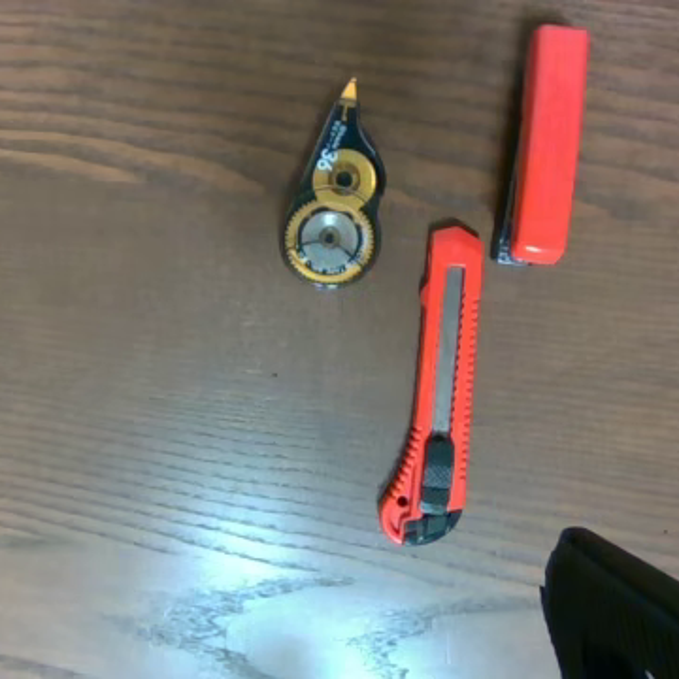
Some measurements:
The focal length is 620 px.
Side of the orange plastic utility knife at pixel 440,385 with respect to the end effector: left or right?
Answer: Right
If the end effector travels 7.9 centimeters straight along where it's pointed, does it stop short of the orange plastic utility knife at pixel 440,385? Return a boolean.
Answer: True
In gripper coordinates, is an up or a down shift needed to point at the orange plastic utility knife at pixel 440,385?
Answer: Down
